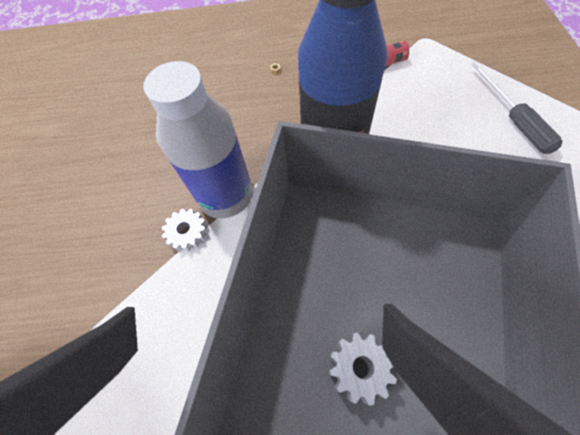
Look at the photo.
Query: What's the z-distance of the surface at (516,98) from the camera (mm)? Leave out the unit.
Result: 304
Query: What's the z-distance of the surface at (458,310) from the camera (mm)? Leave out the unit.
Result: 222
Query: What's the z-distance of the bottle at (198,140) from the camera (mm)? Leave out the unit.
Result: 188
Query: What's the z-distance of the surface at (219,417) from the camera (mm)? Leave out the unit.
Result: 195
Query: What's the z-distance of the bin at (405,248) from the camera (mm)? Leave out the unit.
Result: 243
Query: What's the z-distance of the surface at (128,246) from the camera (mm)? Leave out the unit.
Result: 262
